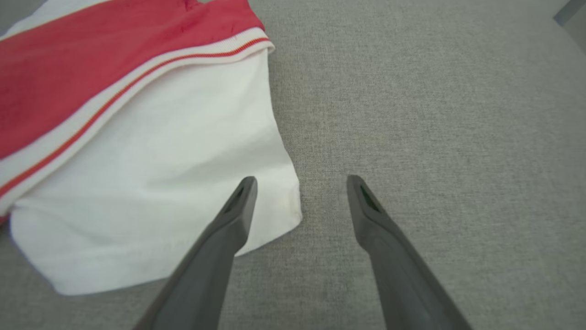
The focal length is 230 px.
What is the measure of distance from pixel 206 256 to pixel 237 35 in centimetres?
12.0

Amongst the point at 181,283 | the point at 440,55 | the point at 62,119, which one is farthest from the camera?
the point at 440,55

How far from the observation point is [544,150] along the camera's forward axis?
14.3 cm

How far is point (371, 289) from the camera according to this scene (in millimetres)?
106

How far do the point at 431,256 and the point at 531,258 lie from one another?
0.061 meters

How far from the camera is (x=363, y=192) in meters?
0.093

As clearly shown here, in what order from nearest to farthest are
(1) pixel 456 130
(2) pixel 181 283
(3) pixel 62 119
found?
(2) pixel 181 283 → (3) pixel 62 119 → (1) pixel 456 130

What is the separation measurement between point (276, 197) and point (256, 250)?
0.027m

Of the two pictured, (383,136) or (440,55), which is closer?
(383,136)

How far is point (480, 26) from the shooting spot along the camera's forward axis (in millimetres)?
194

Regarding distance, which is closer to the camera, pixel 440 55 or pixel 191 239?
pixel 191 239

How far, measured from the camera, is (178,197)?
10.9 cm

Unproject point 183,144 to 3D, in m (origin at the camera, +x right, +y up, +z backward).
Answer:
(-0.054, 0.010, -0.111)

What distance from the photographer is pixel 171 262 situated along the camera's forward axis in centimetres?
10.1

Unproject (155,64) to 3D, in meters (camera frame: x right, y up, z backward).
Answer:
(-0.070, 0.051, -0.113)

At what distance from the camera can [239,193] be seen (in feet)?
0.310

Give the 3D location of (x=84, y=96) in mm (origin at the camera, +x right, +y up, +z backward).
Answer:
(-102, 34, -107)

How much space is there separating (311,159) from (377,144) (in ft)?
0.137

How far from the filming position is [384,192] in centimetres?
12.4

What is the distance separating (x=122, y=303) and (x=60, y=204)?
53mm

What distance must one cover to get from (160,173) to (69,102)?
0.057 meters

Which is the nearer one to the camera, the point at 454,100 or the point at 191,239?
the point at 191,239

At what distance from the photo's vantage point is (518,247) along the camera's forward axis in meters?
0.117
